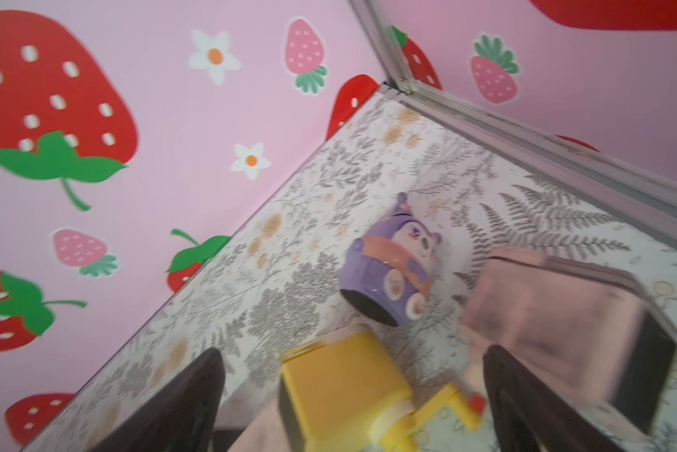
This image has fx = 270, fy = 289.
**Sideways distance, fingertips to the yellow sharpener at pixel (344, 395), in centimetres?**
0.6 cm to the left.

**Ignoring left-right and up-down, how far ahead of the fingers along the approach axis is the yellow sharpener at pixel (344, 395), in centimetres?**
Approx. 4.6 cm.

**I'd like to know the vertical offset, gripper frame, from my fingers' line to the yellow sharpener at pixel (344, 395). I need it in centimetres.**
9.3 cm down.

